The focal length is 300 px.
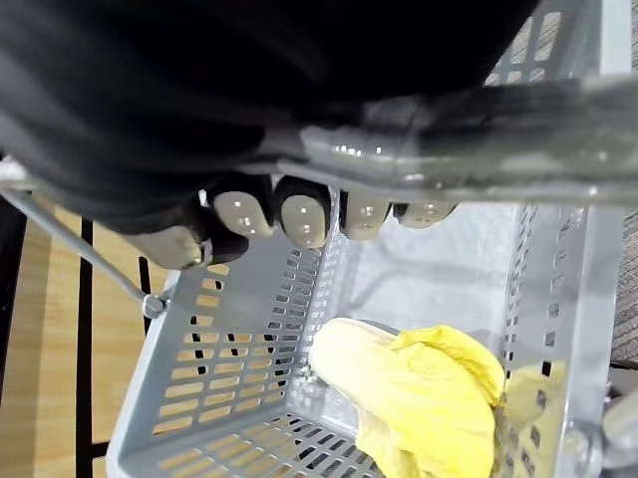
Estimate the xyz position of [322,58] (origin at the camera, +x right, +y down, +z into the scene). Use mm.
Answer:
(2, -36, 57)

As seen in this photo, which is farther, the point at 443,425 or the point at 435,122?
the point at 443,425

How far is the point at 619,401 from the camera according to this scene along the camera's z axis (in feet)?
0.313

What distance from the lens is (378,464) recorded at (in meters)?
0.268

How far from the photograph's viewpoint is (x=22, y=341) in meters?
0.380

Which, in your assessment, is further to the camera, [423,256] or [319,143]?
[423,256]

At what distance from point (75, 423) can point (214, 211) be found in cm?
46.0

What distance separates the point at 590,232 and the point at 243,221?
4.86 inches

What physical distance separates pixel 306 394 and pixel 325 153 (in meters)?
0.315

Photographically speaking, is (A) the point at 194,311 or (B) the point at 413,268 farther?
(B) the point at 413,268

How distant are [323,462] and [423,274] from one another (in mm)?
201

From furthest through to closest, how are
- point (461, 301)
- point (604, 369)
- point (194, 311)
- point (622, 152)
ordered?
point (461, 301), point (194, 311), point (604, 369), point (622, 152)

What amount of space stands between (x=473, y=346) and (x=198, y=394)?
0.763 feet

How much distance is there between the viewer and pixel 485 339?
11.47 inches

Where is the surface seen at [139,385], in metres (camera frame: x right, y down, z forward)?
(-0.120, 0.094, 0.208)

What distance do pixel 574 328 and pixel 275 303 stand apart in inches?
9.51

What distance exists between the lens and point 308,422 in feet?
1.001

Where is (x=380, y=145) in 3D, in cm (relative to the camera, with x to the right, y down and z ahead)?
(1.3, -2.0, 5.7)

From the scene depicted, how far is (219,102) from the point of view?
0.055m

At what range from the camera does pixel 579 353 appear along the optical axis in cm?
10.4

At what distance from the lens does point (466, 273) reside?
1.013ft

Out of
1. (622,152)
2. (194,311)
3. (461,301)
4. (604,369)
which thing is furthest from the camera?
(461,301)

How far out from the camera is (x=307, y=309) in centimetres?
35.4
